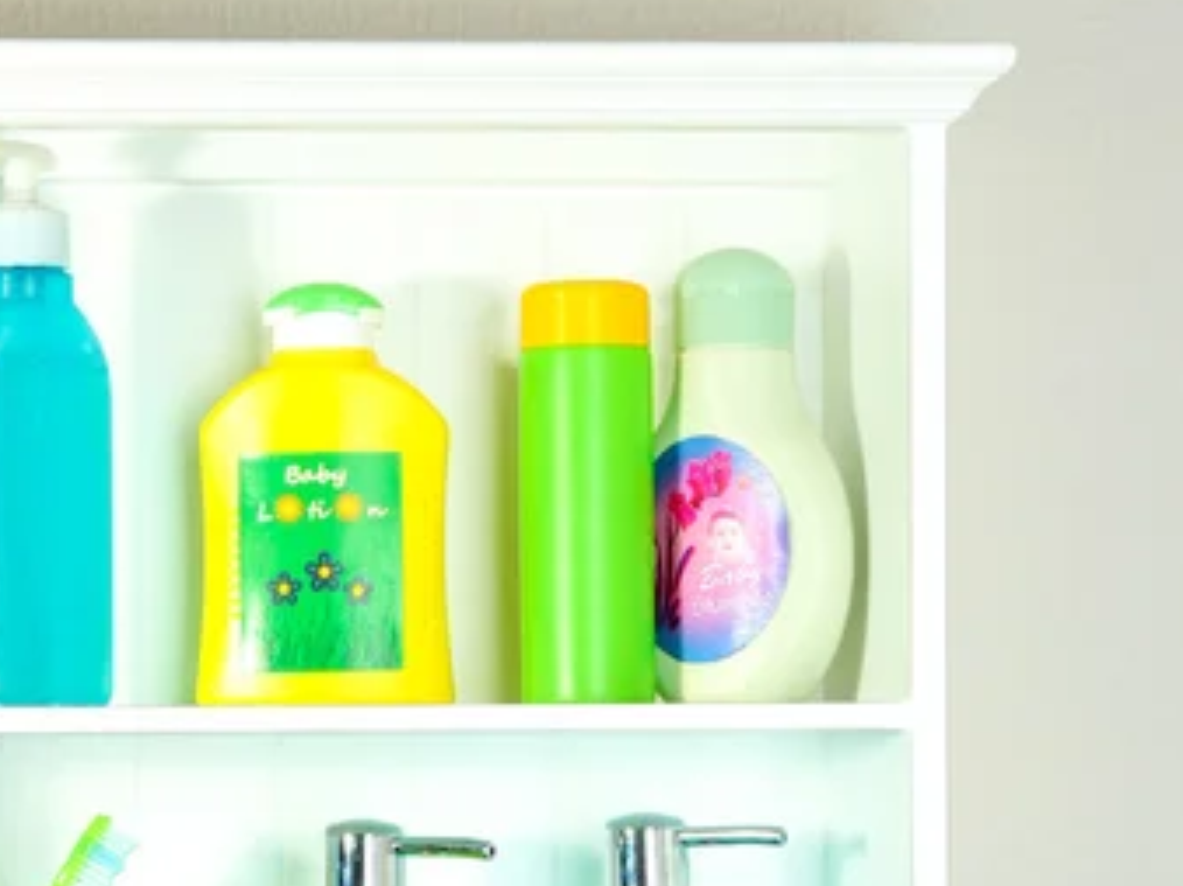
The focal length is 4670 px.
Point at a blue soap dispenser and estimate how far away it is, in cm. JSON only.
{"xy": [26, 464], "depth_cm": 151.7}
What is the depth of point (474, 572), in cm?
159.4
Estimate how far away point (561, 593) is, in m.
1.528
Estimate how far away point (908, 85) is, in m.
1.502
